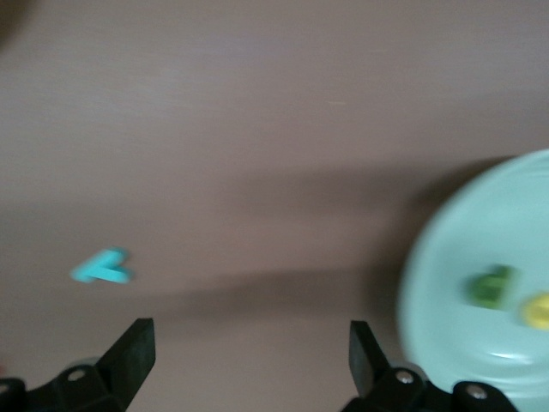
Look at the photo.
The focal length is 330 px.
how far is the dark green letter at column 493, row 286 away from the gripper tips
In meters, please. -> Around 0.175 meters.
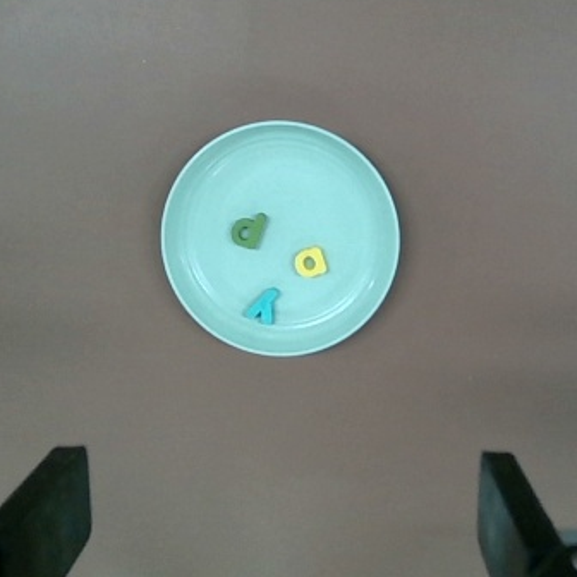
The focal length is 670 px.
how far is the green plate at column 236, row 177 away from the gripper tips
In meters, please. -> Around 0.418 meters.
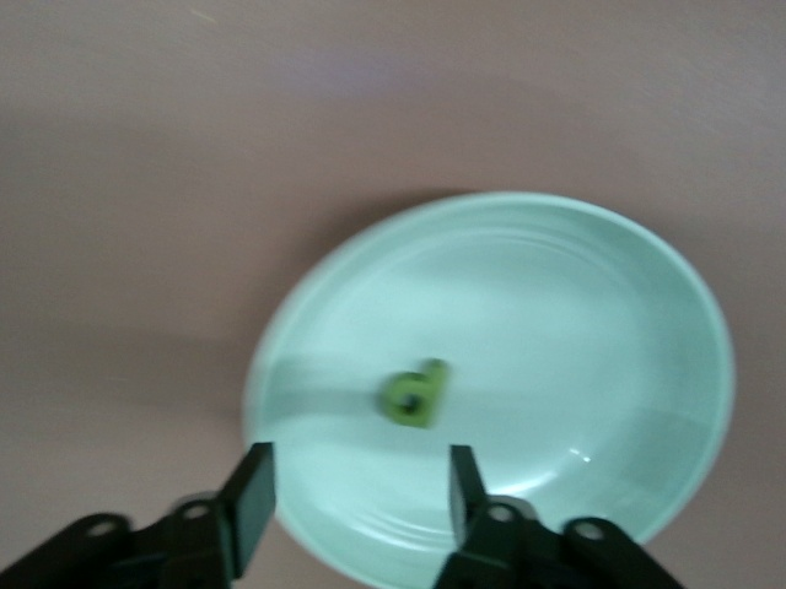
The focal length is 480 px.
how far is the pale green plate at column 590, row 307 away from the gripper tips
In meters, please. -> Around 0.114 meters.
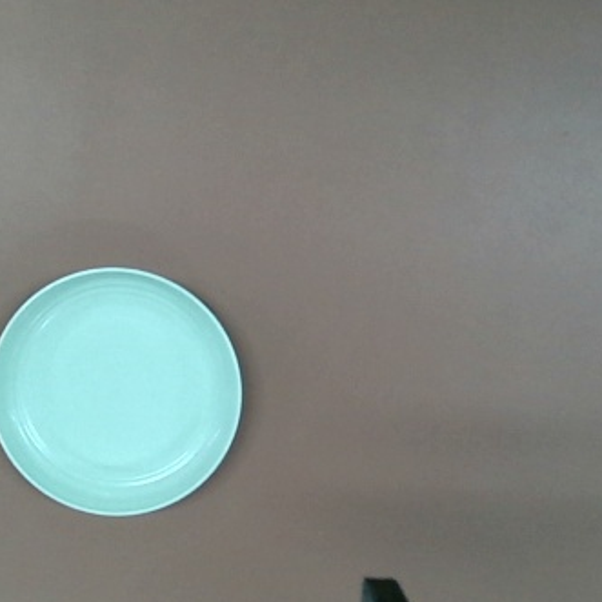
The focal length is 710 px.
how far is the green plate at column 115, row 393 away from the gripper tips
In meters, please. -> Around 0.414 meters.
